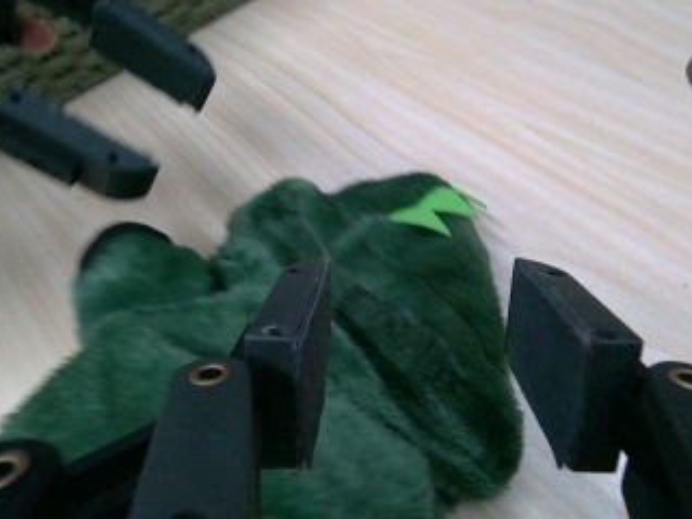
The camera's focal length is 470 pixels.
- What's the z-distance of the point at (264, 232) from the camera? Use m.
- 0.187 m from the camera.
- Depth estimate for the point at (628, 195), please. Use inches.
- 7.9 in from the camera.
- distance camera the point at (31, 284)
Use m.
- Maybe 0.234 m.
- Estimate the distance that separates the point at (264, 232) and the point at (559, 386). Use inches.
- 5.2 in
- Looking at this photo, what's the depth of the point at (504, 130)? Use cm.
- 23.4 cm from the camera.
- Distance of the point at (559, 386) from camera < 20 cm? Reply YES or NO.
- YES
